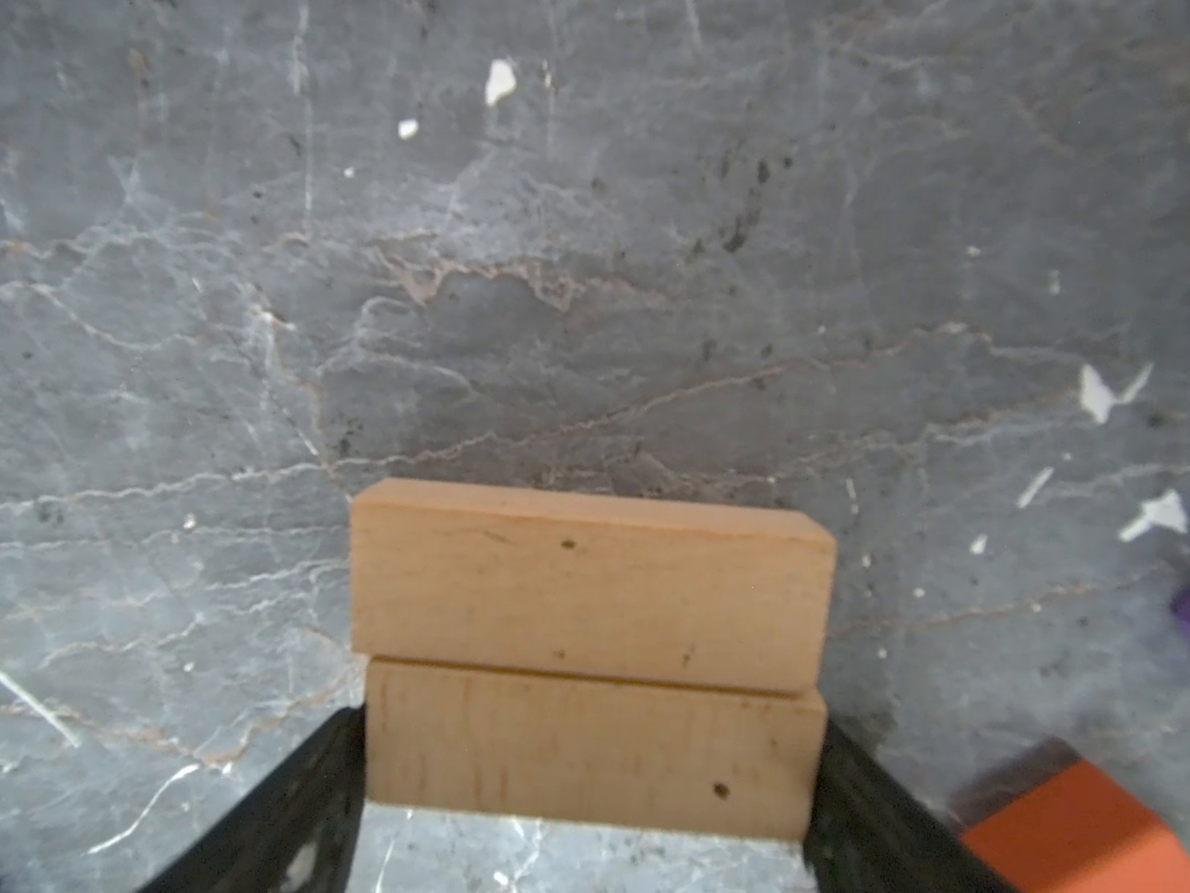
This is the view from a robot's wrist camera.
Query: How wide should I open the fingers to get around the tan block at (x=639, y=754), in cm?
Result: 2.3 centimeters
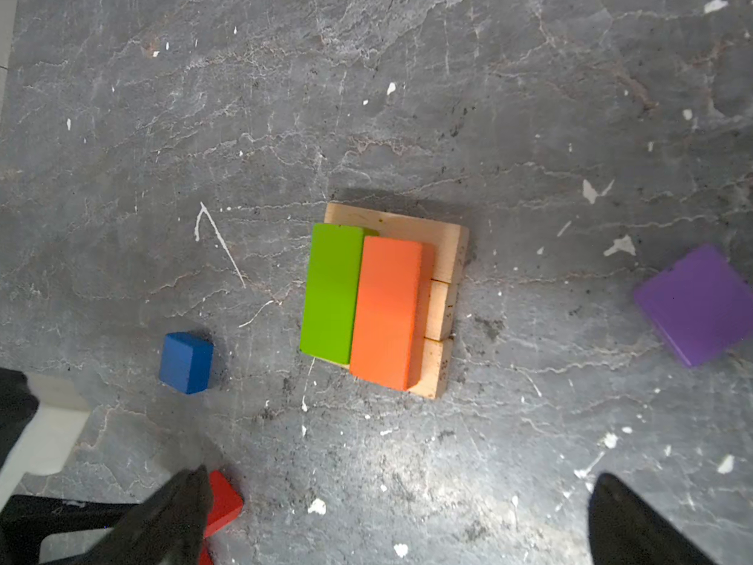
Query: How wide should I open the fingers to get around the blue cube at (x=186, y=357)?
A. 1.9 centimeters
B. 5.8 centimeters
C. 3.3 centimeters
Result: C
